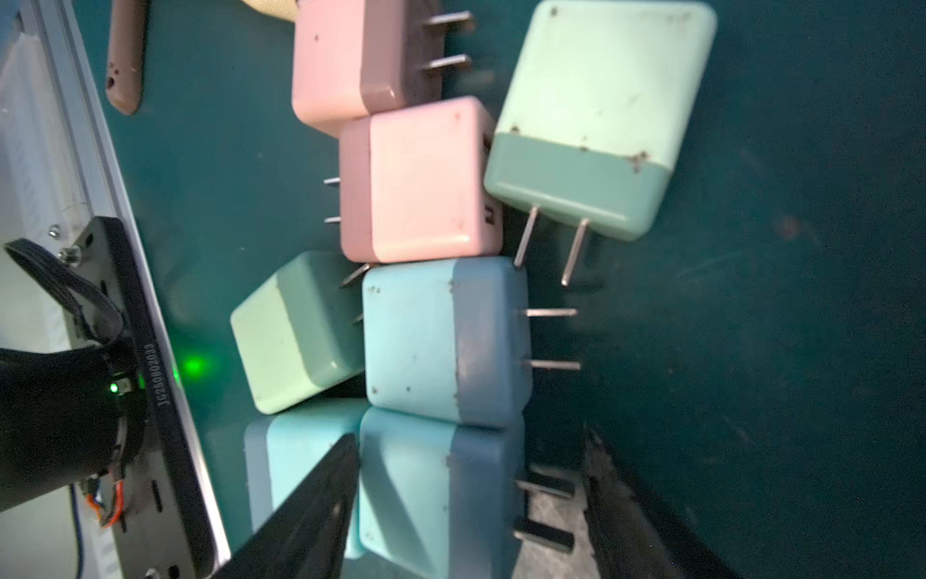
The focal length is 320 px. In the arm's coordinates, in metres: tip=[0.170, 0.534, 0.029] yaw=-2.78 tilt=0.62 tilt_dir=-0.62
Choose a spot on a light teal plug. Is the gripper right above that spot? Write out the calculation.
Light teal plug: pixel (593, 121)
Spot straight below the gripper: (479, 463)
Error right in the image ≈ 0.031 m
Error up in the image ≈ 0.082 m
Image right, in the arm's axes = (cos(yaw), sin(yaw)) = (cos(-2.78), sin(-2.78)) = (-0.935, -0.354)
Image up, in the arm's axes = (-sin(yaw), cos(yaw)) = (0.354, -0.935)
Move = error right × image right + error up × image up = 0.031 × (-0.935, -0.354) + 0.082 × (0.354, -0.935) = (0.000, -0.088) m
Target = tip + move = (0.170, 0.534) + (0.000, -0.088) = (0.170, 0.446) m
Length of the move = √(0.000² + (-0.088)²) = 0.088 m
Lined up (within 0.02 m)? 0.088 ≥ 0.02, so no
